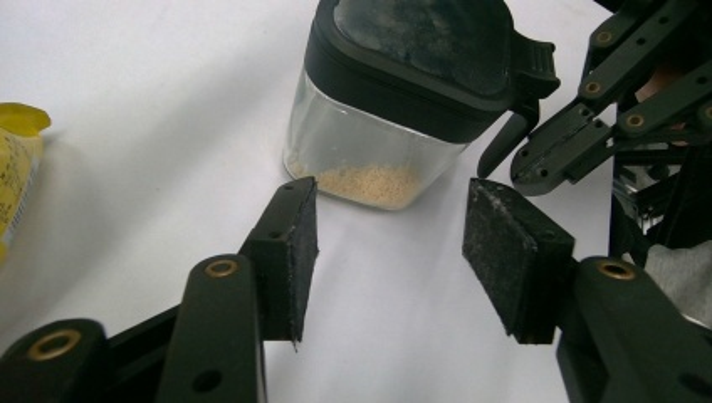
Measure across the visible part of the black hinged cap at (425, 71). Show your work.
True span ~ 9.3 cm
Opposite edges: (306, 71), (553, 71)
Span in pixels = 553 - 306 = 247 px
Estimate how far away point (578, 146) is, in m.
0.14
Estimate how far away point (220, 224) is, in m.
0.16
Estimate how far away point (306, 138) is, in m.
0.16
